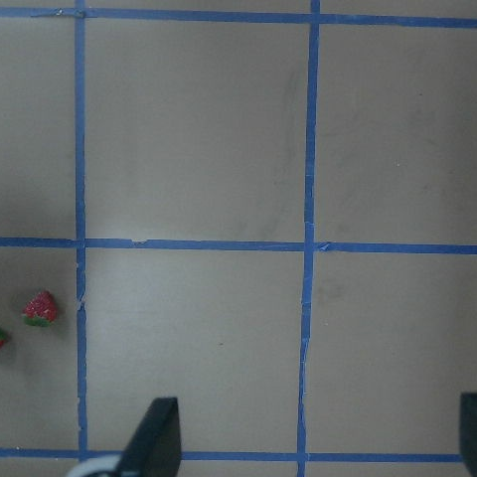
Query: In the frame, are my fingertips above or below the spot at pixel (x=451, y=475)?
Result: Above
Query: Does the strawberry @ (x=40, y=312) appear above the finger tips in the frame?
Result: Yes
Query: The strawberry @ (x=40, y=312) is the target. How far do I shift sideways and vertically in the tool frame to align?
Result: Left: 26.3 cm and down: 4.9 cm
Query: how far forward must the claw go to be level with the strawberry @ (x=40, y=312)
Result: 30.6 cm
